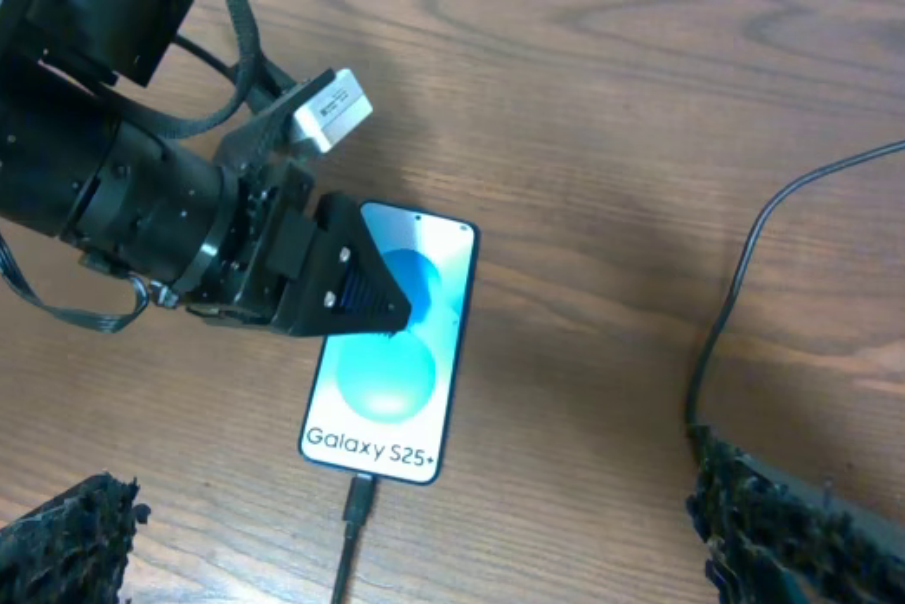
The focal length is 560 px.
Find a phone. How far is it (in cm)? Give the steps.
Location: (384, 389)
Edge pixels: (366, 473), (419, 211)
Apparent size = √((419 − 366)² + (473 − 211)²) = 267 px
Real size ≈ 15.8 cm
Distance from the camera = focal length × real size / apparent size = 560 × 15.8 / 267 = 33.1 cm
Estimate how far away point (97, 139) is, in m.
0.196
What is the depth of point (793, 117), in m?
0.378
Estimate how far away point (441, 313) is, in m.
0.322
